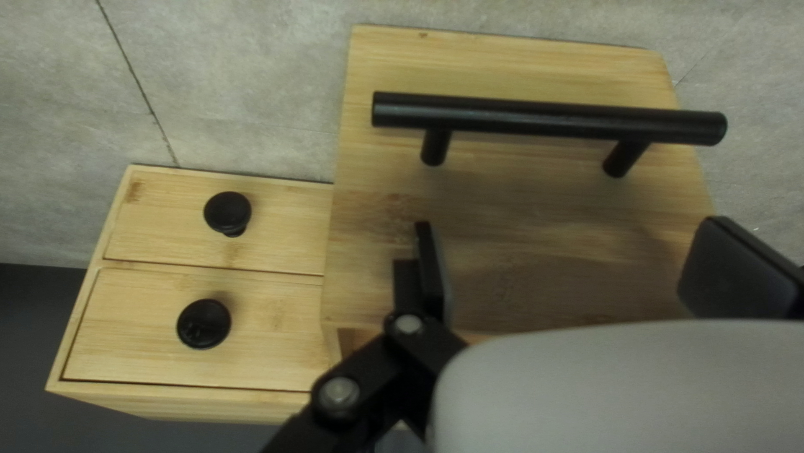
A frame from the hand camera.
Query: Could a parallel gripper set to 6 centimetres close around the drawer handle at x=227, y=209?
Result: yep
